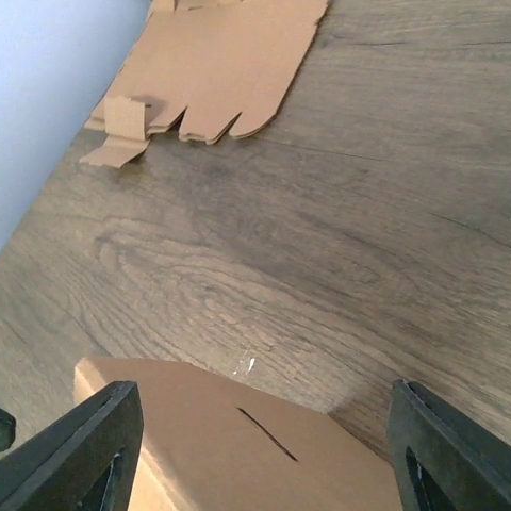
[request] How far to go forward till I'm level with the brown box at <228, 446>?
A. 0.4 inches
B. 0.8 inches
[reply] B
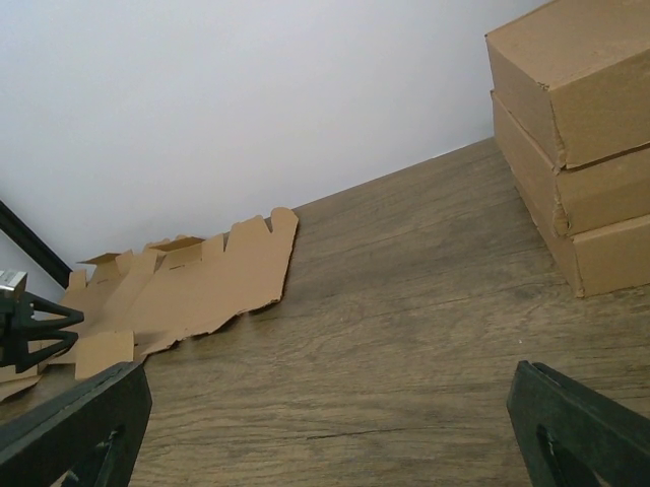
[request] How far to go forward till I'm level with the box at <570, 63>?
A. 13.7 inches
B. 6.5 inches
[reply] B
